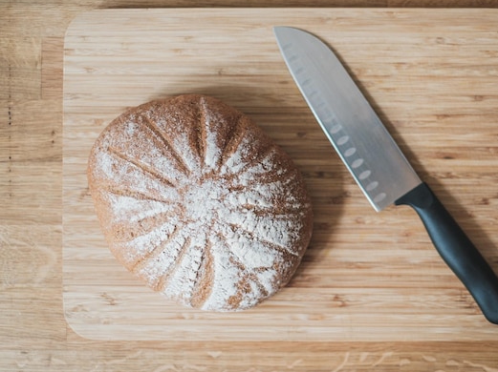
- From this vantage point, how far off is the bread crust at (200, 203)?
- 0.58 m
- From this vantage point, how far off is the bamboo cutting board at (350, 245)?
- 0.64 m
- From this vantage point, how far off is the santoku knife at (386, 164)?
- 0.63 m
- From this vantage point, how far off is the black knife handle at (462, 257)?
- 0.62 m
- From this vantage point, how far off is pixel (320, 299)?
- 0.64 m
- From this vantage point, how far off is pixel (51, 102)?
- 0.66 m
